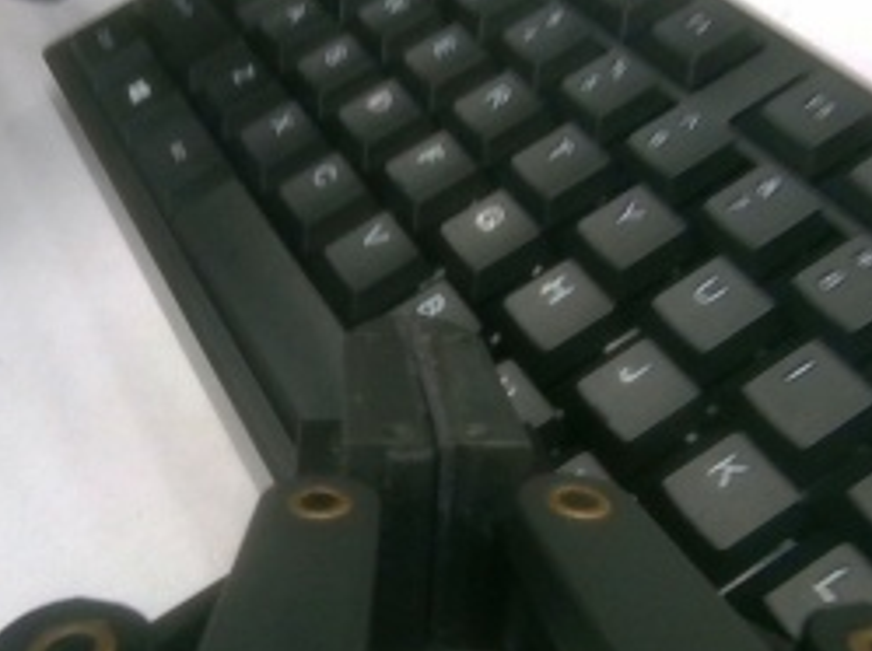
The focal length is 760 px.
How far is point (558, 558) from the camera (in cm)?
6.1
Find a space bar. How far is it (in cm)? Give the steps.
Pixel: (285, 330)
Opposite edges: (229, 325), (305, 281)
Span in pixels = √((305 − 229)² + (325 − 281)²) = 88 px
Actual span ≈ 1.6 cm
Depth = focal length × actual span / span in pixels = 760 × 1.6 / 88 = 13.8 cm
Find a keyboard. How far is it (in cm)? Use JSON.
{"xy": [436, 113], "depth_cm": 15.7}
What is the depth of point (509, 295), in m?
0.13
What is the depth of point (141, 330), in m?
0.16
